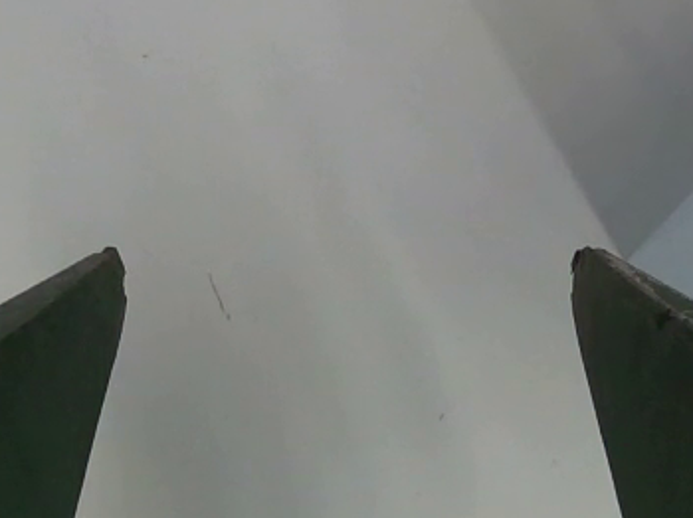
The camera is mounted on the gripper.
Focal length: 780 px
From the viewpoint of this photo, the spot at <375, 226> is 395 millimetres away.
The spot at <367, 224> appears at a camera distance of 395 millimetres.
The estimated depth of the spot at <632, 366> from the camera is 120 millimetres.
Measured in 3D, the distance from the spot at <254, 362> to the spot at <632, 366> is 280 millimetres.
The picture puts the spot at <236, 362> at a depth of 384 millimetres.
Between the spot at <630, 511> and the spot at <503, 319>, the one closer to the camera is the spot at <630, 511>.
